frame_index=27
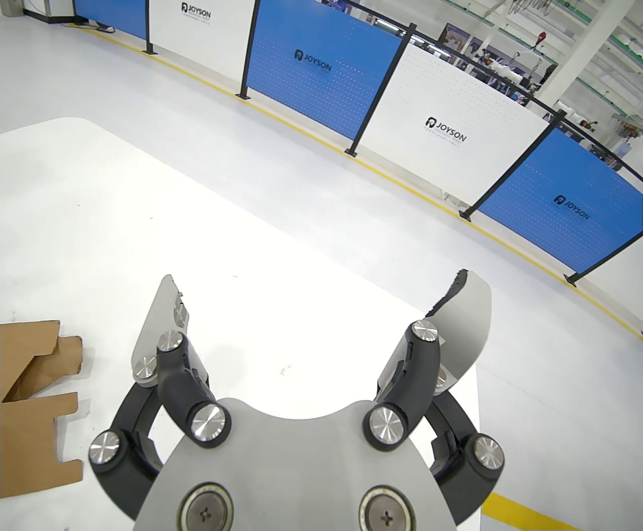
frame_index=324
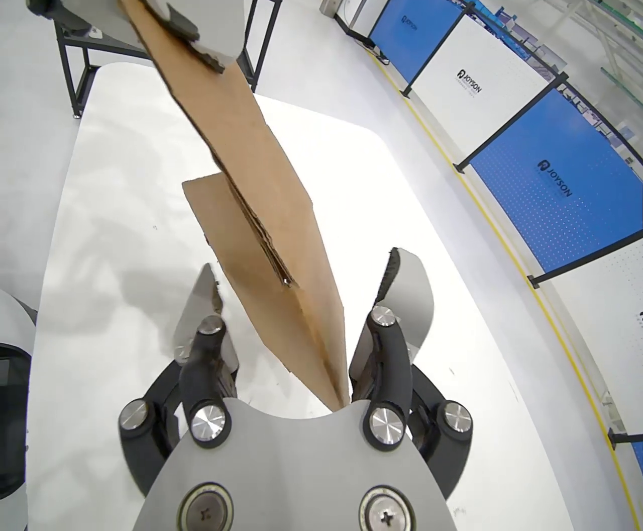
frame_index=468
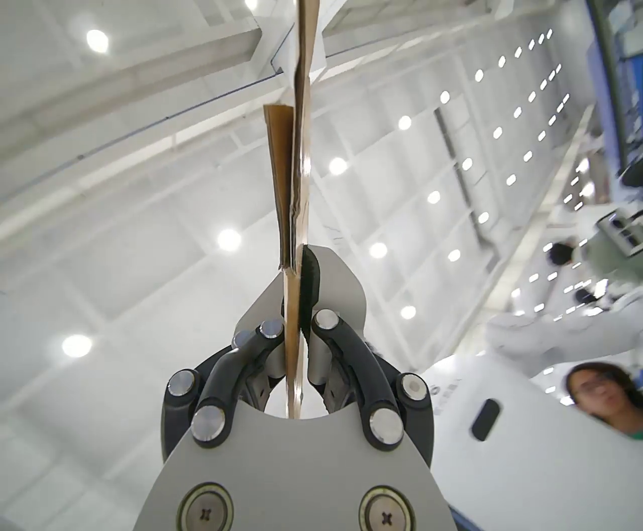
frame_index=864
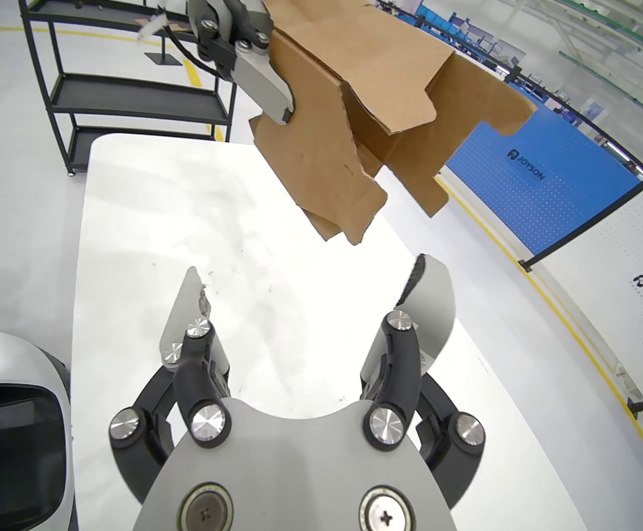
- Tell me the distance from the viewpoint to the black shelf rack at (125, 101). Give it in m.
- About 1.0 meters
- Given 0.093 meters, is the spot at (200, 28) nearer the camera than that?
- No
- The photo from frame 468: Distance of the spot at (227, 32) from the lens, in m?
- About 2.0 meters
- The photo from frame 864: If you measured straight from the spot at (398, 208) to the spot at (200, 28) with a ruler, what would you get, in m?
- About 2.1 meters
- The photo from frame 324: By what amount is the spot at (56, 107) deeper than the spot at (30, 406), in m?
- About 0.8 meters
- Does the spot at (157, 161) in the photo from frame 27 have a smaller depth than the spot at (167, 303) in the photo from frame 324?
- No
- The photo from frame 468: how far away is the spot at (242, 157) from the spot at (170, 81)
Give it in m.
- About 0.9 meters
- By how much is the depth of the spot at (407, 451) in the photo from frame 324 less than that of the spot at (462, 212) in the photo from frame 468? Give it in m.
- 3.9 meters
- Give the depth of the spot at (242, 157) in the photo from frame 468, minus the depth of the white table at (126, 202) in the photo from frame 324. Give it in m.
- 2.3 meters
